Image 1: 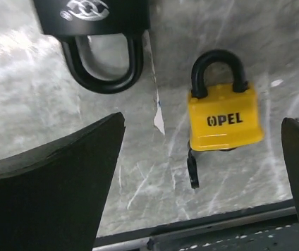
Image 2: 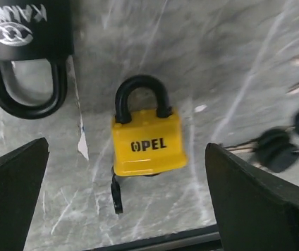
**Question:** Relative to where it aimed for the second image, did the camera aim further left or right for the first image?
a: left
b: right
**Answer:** a

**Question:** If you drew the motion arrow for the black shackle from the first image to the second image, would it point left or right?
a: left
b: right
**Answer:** a

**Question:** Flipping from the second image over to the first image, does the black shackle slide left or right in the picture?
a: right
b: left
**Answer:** a

